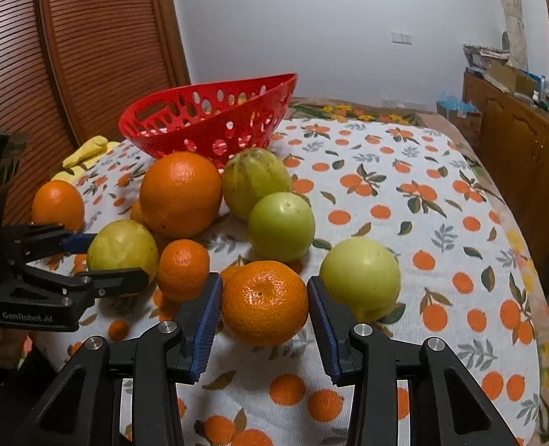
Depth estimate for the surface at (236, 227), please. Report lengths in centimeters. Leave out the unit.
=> 23.5
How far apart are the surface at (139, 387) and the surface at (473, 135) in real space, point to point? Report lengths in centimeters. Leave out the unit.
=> 204.2
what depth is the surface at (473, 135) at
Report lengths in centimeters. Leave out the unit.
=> 131.0
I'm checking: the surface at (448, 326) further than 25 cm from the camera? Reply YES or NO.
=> NO
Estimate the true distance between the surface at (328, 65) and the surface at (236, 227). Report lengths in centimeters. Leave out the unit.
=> 209.7
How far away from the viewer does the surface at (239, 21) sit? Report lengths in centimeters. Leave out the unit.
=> 164.8
